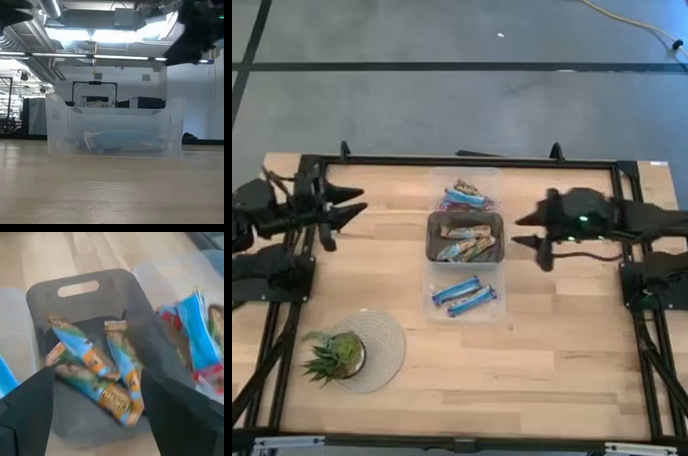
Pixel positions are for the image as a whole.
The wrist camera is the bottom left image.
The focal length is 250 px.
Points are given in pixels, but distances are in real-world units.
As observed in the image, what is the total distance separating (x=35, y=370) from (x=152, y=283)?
0.820ft

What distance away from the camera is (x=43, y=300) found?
31.5 cm

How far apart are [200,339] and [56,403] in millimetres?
190

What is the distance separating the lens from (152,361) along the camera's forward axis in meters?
0.321

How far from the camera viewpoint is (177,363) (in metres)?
0.269

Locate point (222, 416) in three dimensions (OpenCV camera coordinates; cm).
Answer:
(2.9, 1.9, 7.0)

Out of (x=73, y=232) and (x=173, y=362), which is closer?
(x=173, y=362)

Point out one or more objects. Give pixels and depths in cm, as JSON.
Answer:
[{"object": "grey bin", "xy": [62, 302], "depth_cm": 33.4}]

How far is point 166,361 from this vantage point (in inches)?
11.43

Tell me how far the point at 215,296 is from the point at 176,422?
388 millimetres

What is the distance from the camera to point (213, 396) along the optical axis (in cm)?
29.8

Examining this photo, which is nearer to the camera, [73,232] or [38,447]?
[38,447]

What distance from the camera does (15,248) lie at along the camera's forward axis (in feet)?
1.557

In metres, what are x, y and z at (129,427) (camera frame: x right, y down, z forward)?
(0.019, 0.094, 0.285)

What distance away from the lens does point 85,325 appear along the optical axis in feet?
1.213

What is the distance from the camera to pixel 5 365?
0.290 m

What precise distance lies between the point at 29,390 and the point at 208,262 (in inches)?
18.67

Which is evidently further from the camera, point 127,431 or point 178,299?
point 178,299
